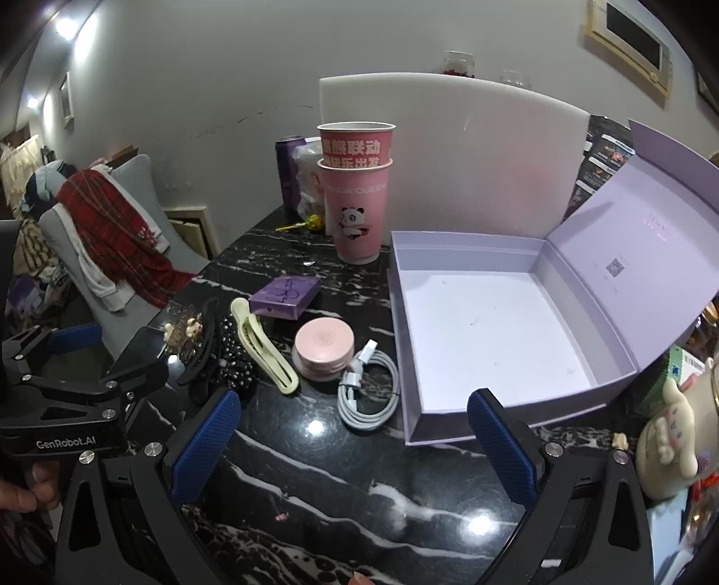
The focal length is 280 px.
To put the open lilac gift box located at (490, 324) at the image centre by sliding the object itself, should it move left or right?
(A) left
(B) right
Answer:
(A)
To remove the part of the open lilac gift box located at (490, 324) from the shot by discarding one half, right or left, which half goes?
(A) right
(B) left
Answer:
(A)
